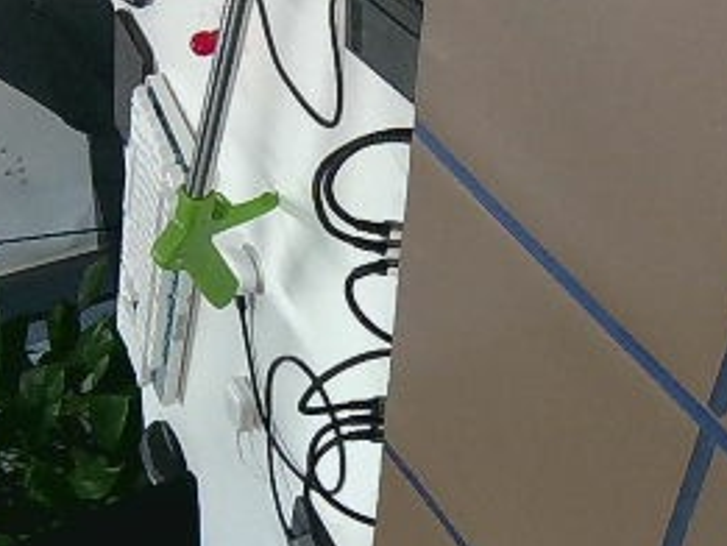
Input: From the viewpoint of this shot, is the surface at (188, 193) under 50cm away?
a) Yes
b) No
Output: b) No
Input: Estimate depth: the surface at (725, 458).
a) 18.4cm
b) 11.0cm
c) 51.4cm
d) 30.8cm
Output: c) 51.4cm
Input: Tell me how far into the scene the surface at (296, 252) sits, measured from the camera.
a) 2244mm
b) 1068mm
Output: b) 1068mm
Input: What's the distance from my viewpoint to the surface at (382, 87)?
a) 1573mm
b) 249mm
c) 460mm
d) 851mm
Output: d) 851mm
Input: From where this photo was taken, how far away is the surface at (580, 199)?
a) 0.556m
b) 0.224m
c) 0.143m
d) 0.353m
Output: a) 0.556m
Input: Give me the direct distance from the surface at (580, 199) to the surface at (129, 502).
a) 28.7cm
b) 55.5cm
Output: b) 55.5cm
